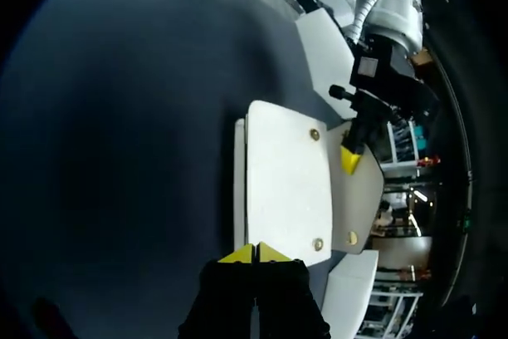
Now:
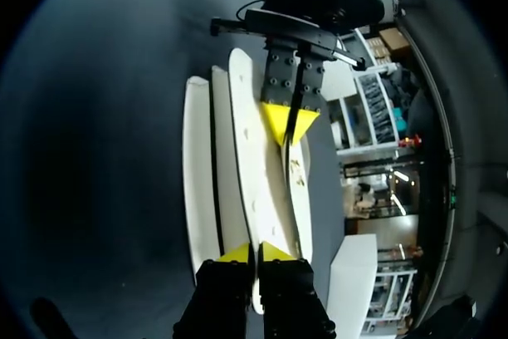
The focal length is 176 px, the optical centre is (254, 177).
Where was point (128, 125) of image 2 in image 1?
[172, 148]
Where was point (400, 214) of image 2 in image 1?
[416, 235]
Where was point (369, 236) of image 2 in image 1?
[372, 252]
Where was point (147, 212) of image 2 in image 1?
[180, 204]
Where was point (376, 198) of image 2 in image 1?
[394, 217]
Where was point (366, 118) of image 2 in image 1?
[388, 135]
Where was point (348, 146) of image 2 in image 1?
hidden
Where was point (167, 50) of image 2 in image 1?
[198, 89]
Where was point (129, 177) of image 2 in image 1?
[171, 181]
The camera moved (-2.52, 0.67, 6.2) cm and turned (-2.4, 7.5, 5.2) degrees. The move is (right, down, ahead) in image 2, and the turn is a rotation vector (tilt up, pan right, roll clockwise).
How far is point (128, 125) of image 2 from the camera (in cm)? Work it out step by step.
Same point in image 1: (172, 148)
Lens distortion: too large to triangulate
Depth by eye ≈ 9.3 cm
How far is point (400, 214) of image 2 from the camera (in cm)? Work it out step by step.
Same point in image 1: (416, 235)
Lens distortion: too large to triangulate
Depth by eye ≈ 293.9 cm
